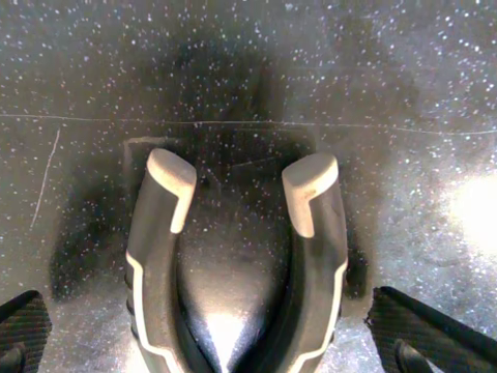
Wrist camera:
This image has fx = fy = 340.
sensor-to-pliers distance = 9 centimeters
